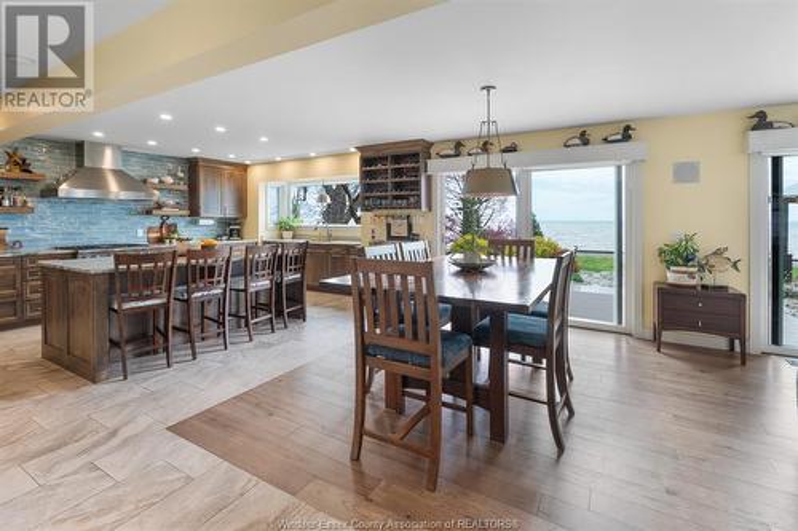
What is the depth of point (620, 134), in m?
4.50
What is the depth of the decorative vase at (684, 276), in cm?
409.0
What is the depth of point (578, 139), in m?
4.74
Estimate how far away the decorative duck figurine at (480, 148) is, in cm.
542.2
